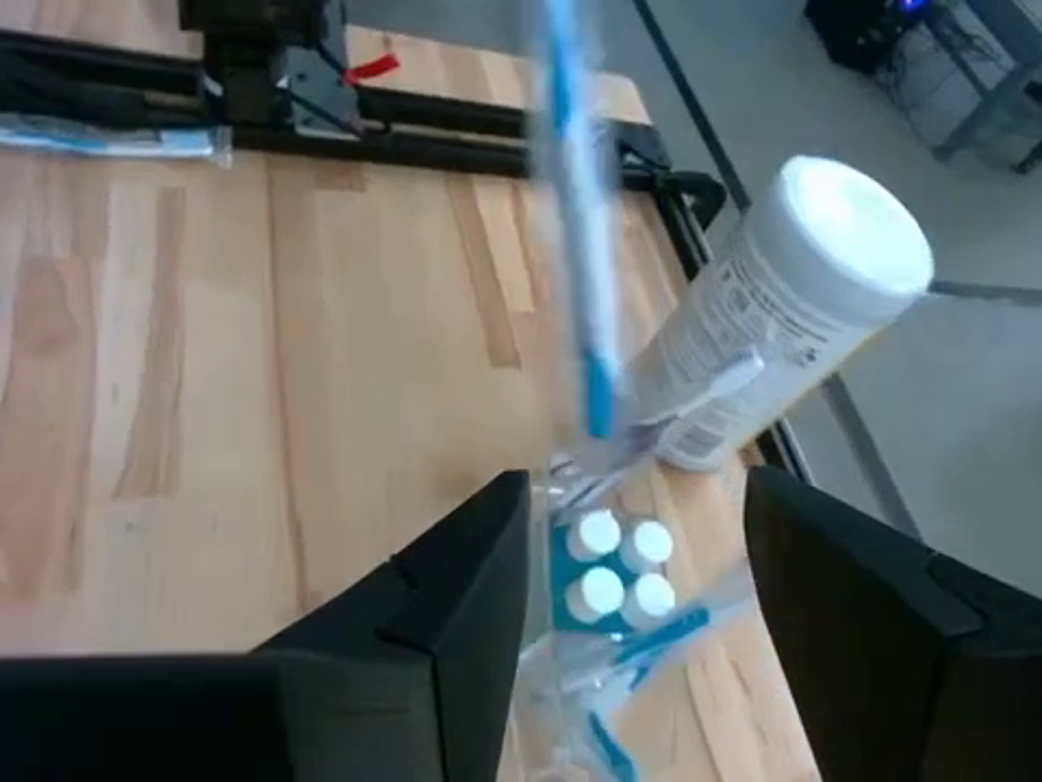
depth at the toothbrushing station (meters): 0.343
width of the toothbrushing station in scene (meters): 0.057
